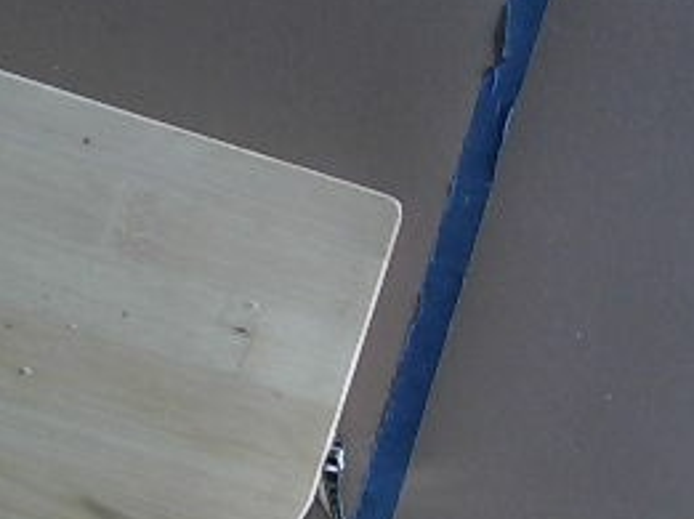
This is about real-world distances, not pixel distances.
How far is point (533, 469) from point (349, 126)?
0.103 m

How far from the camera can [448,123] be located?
1.067 ft

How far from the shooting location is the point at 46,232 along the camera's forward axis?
1.026 feet

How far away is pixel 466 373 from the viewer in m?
0.324

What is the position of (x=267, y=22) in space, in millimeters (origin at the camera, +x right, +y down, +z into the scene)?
(-21, -61, 327)

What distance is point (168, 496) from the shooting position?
1.016ft

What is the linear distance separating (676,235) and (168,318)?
0.134 m

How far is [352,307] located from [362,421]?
1.27 inches

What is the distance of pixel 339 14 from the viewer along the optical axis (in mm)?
326

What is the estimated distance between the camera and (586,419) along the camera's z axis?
1.060 ft

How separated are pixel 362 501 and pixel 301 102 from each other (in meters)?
0.106

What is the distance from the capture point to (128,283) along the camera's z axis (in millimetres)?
312

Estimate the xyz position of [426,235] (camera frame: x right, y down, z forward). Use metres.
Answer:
(0.021, -0.006, 0.324)

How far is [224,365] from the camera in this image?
12.23 inches

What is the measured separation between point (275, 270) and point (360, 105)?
5.0 centimetres

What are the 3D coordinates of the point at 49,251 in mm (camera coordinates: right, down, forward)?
(-76, -2, 312)

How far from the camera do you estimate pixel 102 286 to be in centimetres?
31.2

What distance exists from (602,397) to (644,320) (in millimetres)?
23
